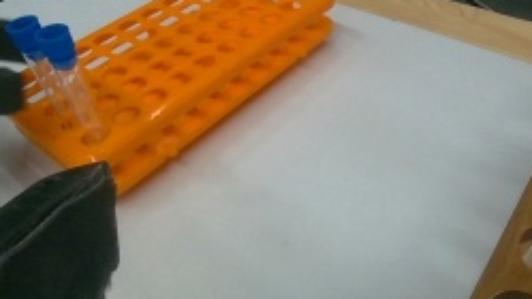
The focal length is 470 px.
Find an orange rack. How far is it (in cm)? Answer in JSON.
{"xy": [195, 52], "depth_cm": 33.4}
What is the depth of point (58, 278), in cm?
6.7
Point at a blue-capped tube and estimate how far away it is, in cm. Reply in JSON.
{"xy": [54, 39], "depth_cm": 22.4}
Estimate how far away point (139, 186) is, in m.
0.308
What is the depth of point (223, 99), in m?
0.333
